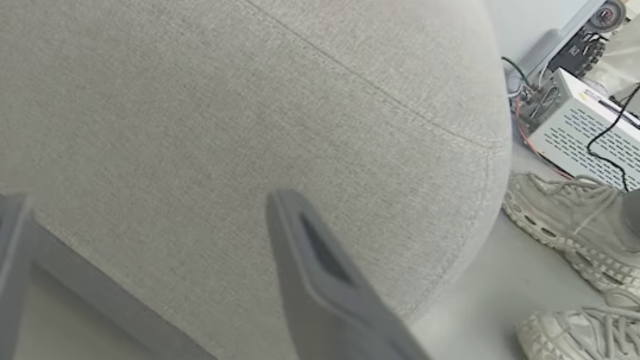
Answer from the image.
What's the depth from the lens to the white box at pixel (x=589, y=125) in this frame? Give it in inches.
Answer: 57.9 in
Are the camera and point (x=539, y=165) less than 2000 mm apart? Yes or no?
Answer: Yes
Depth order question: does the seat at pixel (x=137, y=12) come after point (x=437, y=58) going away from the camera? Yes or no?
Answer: No
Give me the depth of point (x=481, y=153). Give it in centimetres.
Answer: 37.5 cm
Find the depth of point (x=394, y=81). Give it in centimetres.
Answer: 35.4 cm
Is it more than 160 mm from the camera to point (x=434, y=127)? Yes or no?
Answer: Yes
